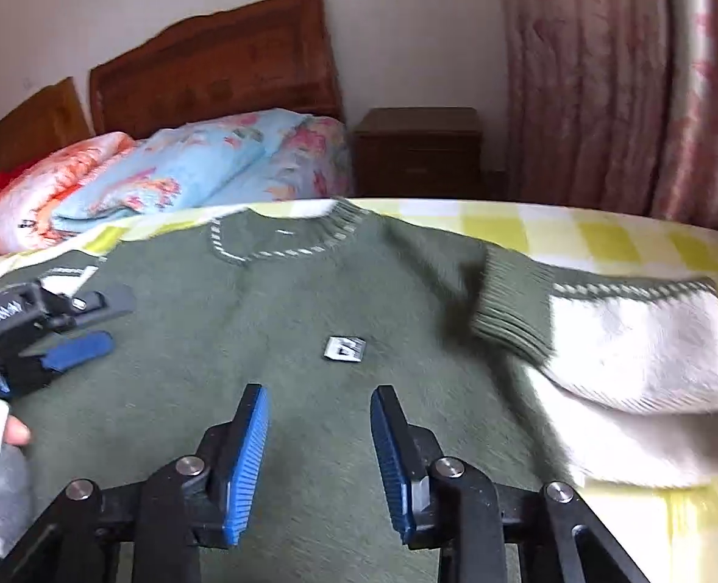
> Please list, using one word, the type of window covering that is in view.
Curtains
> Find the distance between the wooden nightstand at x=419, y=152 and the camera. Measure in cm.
About 126.3cm.
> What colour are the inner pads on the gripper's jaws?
Bright blue
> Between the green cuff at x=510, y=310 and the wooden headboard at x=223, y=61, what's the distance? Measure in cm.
About 166.7cm.
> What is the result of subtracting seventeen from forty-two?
Twenty-five
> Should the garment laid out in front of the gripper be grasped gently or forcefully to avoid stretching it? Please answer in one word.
Gently
